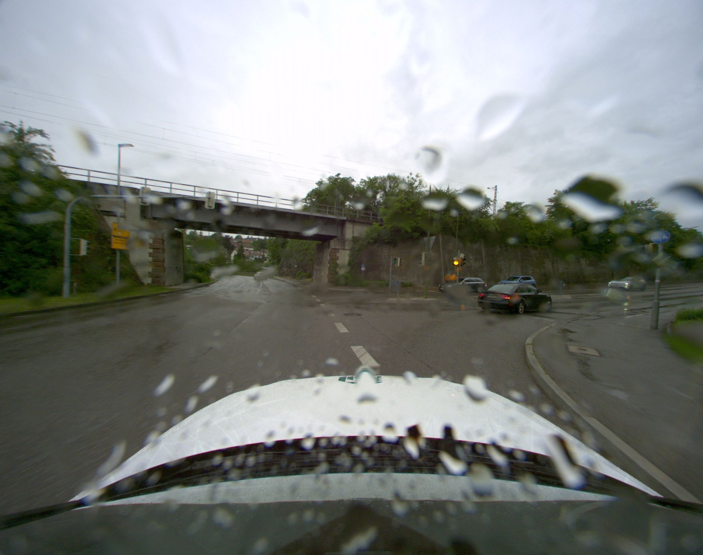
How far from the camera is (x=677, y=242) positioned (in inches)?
1759

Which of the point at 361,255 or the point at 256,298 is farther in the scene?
the point at 361,255

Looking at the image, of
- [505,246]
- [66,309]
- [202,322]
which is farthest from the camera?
[505,246]

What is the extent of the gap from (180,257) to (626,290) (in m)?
50.5

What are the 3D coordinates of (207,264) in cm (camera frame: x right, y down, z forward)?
(-2336, -181, 4134)

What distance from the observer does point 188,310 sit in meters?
11.5

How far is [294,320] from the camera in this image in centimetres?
914

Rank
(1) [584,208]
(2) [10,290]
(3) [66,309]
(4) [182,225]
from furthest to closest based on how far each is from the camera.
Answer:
(1) [584,208] → (4) [182,225] → (2) [10,290] → (3) [66,309]

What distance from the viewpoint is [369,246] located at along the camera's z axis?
102 feet

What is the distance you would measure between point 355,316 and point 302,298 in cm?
860

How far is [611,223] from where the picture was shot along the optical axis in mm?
41953

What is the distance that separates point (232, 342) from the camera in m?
6.11

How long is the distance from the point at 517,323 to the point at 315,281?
1209 inches

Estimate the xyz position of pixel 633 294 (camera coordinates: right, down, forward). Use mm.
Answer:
(25105, 1696, 23860)

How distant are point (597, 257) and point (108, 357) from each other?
52.4 meters

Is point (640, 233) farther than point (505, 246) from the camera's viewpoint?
Yes

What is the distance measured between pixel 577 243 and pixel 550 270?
7745 mm

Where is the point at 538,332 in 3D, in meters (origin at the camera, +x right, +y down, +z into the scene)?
(4.96, 1.52, 7.17)

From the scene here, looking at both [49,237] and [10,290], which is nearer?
[10,290]

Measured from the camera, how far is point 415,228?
29344 mm

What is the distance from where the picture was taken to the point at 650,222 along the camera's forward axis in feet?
144

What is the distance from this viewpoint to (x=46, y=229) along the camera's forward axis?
14.3 m

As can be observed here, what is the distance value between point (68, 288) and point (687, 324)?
92.0 ft
